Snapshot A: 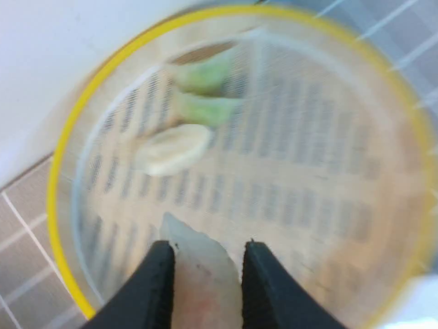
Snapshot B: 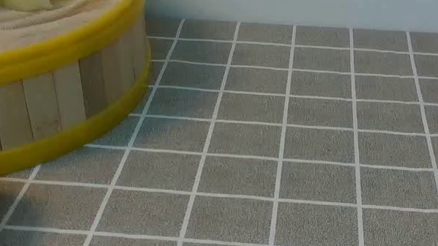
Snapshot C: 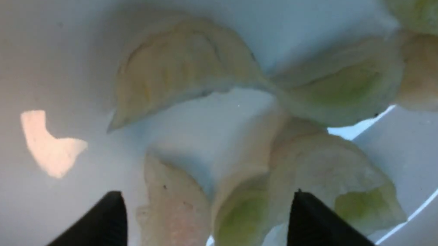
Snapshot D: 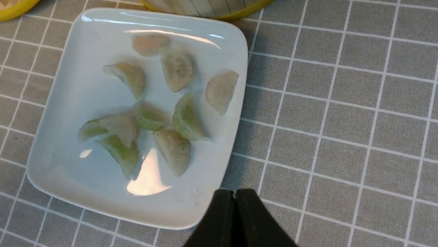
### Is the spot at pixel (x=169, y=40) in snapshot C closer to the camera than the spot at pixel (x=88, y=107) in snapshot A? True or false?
true

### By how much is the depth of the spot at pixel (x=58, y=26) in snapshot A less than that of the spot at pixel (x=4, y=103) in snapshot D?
233 millimetres

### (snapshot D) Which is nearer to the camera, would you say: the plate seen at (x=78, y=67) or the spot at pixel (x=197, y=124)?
the spot at pixel (x=197, y=124)

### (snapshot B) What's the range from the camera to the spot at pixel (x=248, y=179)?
about 384 millimetres

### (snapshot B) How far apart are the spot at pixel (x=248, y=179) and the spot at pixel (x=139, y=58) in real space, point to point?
about 133 millimetres

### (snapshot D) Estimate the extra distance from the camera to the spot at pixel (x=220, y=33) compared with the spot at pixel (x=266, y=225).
about 296 millimetres

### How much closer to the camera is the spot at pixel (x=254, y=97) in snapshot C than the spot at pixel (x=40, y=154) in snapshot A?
226 millimetres

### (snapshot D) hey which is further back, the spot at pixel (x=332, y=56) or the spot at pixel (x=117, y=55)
the spot at pixel (x=117, y=55)

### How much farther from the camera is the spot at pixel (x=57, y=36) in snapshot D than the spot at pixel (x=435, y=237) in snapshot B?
139 millimetres

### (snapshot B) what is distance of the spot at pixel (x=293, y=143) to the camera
about 417 millimetres

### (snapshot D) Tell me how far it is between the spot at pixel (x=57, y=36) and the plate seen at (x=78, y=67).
about 76 millimetres

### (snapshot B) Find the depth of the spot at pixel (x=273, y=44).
about 551 millimetres

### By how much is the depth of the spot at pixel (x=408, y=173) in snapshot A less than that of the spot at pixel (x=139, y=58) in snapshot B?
170 millimetres

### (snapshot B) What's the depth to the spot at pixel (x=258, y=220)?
about 352 millimetres

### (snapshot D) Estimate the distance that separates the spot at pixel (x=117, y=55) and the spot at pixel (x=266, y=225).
about 380 millimetres

